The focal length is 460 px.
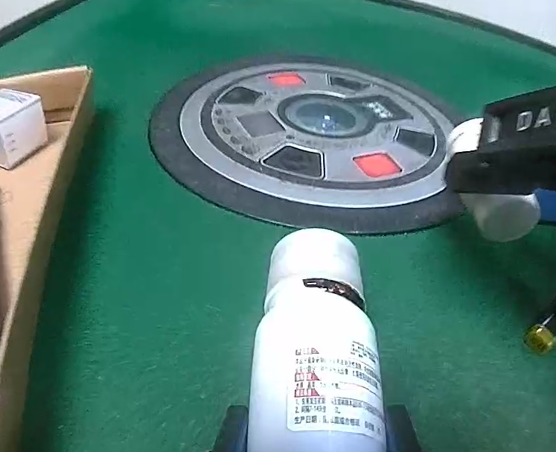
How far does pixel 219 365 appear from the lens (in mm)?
156

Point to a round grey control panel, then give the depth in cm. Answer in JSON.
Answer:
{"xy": [321, 143], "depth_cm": 26.9}

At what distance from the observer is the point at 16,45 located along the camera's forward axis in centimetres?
41.5

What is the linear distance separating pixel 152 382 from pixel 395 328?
9.6 cm

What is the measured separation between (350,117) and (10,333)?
0.24m

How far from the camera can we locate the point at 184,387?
0.15 metres

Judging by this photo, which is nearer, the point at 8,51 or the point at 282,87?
the point at 282,87

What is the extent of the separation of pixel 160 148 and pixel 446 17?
1.635 ft

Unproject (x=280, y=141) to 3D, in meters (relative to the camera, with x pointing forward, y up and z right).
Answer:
(0.268, 0.051, 0.001)

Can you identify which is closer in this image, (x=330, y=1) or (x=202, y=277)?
(x=202, y=277)

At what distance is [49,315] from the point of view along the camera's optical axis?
166 millimetres

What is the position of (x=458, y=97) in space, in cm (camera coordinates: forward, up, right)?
(35.1, 11.2, 14.7)

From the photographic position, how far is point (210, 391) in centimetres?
14.8

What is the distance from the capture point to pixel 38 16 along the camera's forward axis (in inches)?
19.17

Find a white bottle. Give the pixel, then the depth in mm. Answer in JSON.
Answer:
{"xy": [315, 395], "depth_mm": 96}

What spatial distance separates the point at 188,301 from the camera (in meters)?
0.18

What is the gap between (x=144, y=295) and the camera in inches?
6.98

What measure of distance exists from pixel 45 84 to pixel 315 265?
229 mm

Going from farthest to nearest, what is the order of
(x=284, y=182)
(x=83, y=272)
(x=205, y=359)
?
(x=284, y=182) > (x=83, y=272) > (x=205, y=359)
